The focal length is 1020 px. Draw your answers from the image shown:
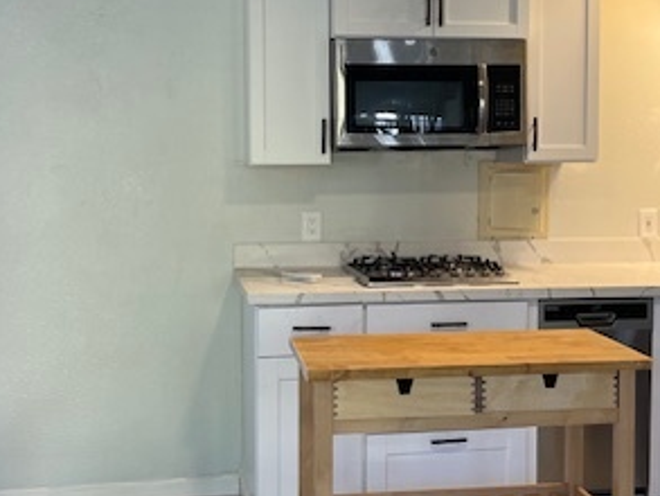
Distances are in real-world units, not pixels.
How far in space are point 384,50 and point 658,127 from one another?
4.50 ft

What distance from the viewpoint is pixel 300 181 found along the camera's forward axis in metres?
4.13

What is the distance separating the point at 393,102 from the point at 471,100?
306 mm

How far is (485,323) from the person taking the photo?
145 inches

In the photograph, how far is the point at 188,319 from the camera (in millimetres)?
4086

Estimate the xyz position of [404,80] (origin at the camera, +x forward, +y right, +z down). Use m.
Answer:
(3.80, 0.28, -0.63)

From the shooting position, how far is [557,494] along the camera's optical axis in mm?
2840

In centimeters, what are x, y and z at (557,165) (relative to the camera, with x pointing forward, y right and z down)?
(431, 97, -35)

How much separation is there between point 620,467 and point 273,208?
6.48 ft

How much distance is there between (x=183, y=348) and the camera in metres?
4.09

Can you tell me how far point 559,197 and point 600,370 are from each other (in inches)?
76.9

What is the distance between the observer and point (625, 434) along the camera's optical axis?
98.9 inches

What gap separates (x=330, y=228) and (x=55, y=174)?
1.10 meters

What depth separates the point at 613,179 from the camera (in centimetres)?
435

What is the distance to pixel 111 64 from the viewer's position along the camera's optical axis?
3932 mm

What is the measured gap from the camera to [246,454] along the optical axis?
395cm

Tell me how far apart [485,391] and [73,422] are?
211 centimetres

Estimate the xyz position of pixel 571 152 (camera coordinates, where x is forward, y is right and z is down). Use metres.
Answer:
(4.00, 0.95, -0.38)
